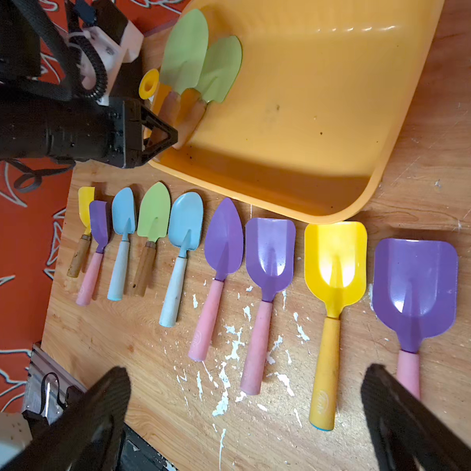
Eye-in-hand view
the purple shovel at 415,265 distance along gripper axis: 15.5 cm
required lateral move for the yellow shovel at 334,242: right
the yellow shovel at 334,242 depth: 30.0 cm
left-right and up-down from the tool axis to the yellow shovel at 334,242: 9.8 cm right, 5.8 cm down
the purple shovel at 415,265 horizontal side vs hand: right
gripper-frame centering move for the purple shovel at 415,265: 16.4 cm right, 5.7 cm down
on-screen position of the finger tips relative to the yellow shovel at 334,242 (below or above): below
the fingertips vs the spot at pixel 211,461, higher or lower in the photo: higher
